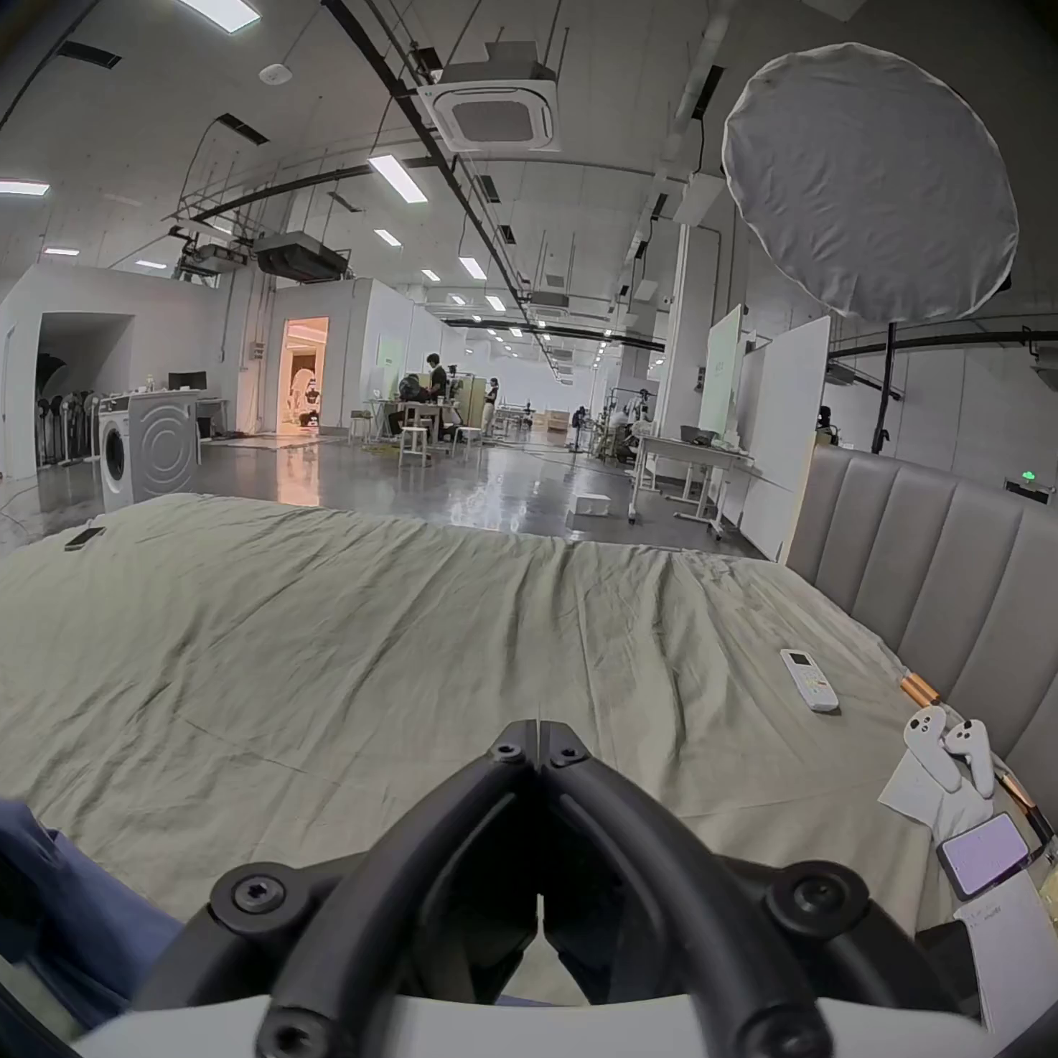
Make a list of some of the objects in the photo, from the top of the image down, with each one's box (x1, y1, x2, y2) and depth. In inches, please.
- ceiling air conditioner: [252, 232, 348, 284]; 183.4 in
- ceiling air conditioner: [530, 290, 570, 314]; 267.2 in
- white stool: [398, 426, 429, 469]; 187.1 in
- white desk: [628, 436, 752, 540]; 161.1 in
- white box: [571, 493, 611, 516]; 129.7 in
- white remote control: [780, 649, 839, 713]; 17.8 in

